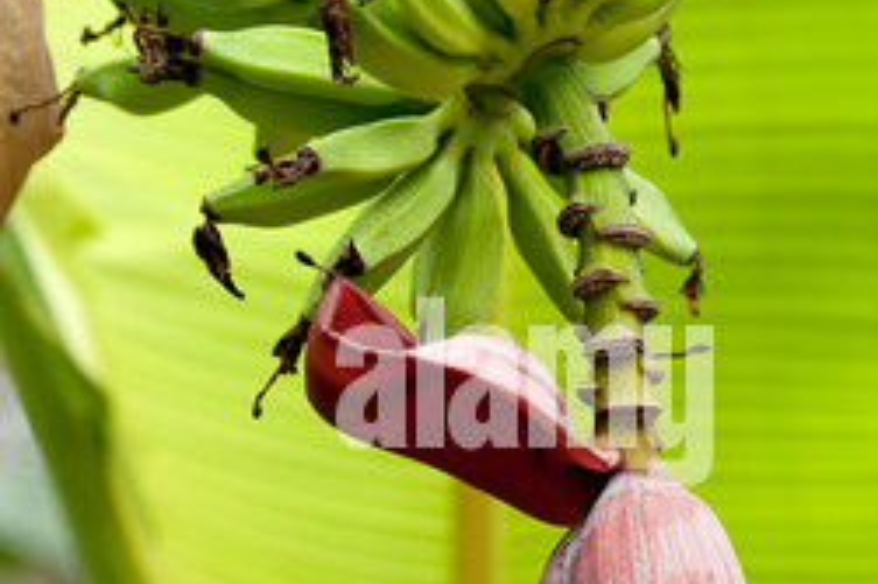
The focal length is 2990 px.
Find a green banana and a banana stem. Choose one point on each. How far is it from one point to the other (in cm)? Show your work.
Green banana: at (222, 89), depth ≈ 127.4 cm
Banana stem: at (603, 260), depth ≈ 117.2 cm
Offset in the image plane ≈ 17.8 cm
Depth offset = 127.4 − 117.2 = 10.2 cm
Distance = √(offset in the image plane² + depth offset²) = √(17.8² + 10.2²) = 20.5 cm
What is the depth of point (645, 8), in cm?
131.7
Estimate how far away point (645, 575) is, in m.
1.10
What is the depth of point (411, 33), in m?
1.27
